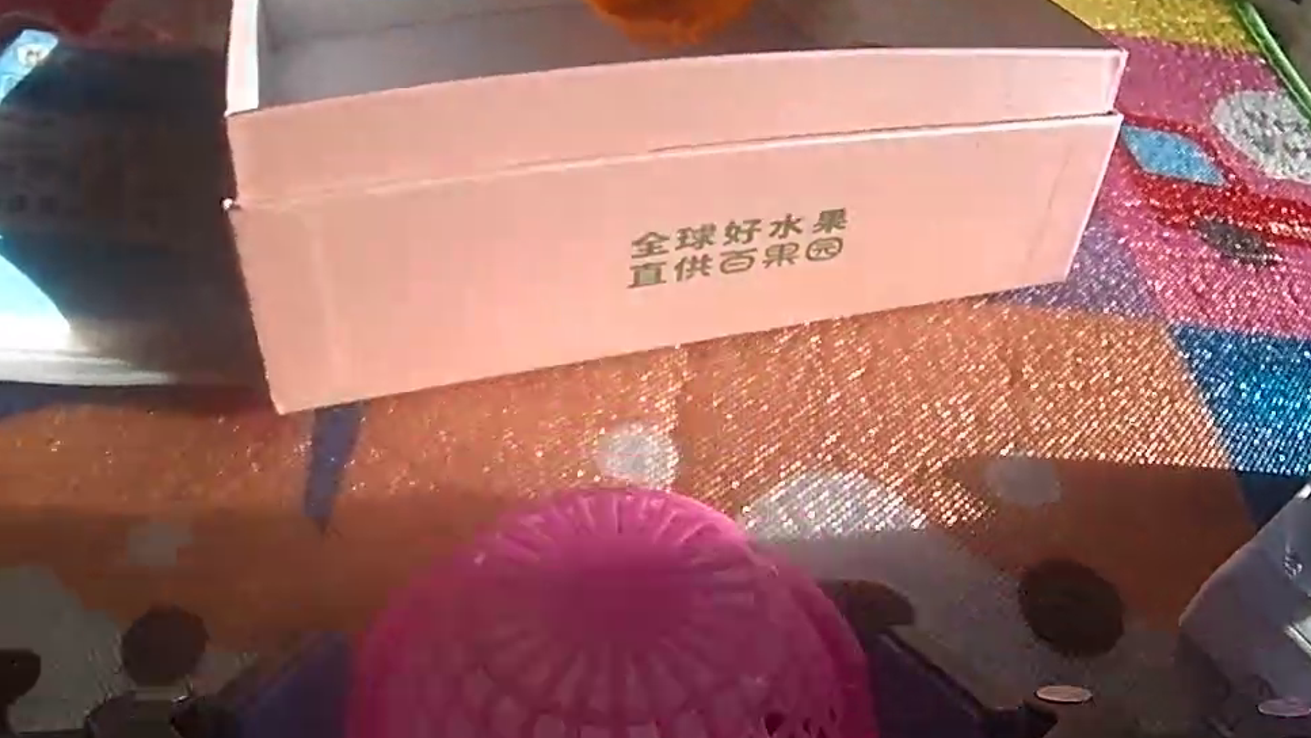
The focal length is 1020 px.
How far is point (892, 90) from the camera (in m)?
0.193
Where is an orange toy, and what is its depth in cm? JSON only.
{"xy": [683, 0], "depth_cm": 32.6}
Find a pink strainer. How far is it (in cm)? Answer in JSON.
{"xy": [608, 711], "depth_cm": 11.8}
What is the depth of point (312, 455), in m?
0.197
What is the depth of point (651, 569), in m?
0.131
